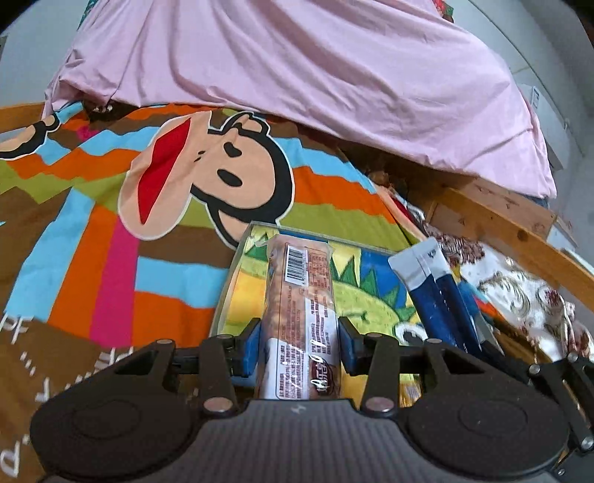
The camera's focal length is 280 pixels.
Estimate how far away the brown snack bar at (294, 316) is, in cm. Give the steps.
Actual size ≈ 3.9 cm
Opposite edges: (262, 316), (336, 317)
Size in pixels = √((336 − 262)² + (317 − 316)²) = 74 px
Distance from the camera = focal length × actual size ÷ size in pixels = 280 × 3.9 ÷ 74 = 14.8 cm
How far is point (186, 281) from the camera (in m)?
0.304
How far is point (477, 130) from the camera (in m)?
0.594
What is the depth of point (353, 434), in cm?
5.0
